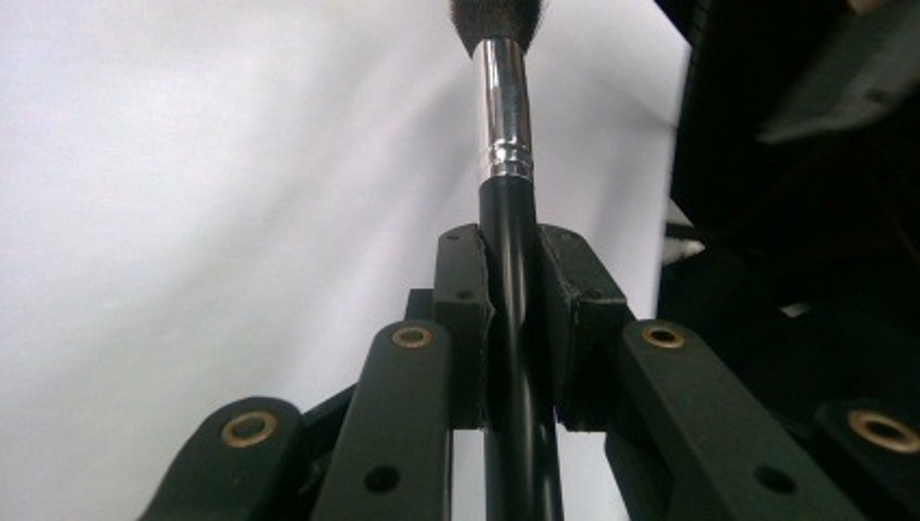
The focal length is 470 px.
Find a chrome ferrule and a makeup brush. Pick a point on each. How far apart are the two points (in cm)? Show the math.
Chrome ferrule: pixel (506, 148), depth ≈ 9.7 cm
Makeup brush: pixel (495, 24), depth ≈ 11.6 cm
Offset in the image plane ≈ 3.6 cm
Depth offset = 11.6 - 9.7 = 1.9 cm
Straight-line distance = sqrt(offset in the image plane^2 + depth offset^2) = sqrt(3.6^2 + 1.9^2) = 4.1 cm
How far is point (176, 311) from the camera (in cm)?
11.6
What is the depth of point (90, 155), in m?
0.117
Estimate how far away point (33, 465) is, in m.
0.092
